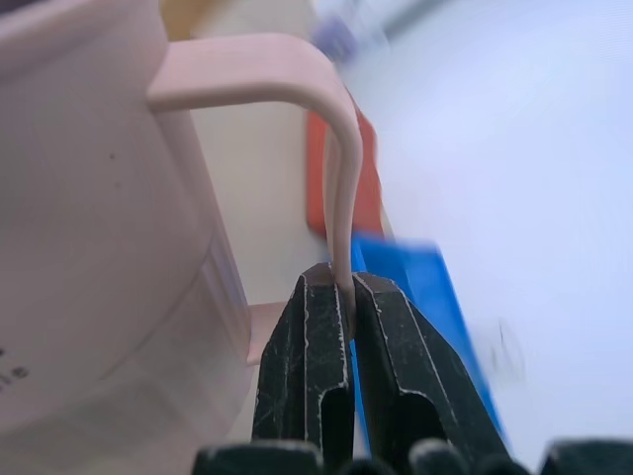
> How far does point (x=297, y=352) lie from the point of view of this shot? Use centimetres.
6.4 centimetres
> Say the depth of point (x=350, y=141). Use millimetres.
63 millimetres
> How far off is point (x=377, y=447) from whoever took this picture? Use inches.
2.6 inches
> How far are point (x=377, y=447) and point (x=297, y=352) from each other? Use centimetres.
2.2 centimetres
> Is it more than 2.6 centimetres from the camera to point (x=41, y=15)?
Yes
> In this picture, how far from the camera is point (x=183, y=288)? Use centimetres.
8.0 centimetres
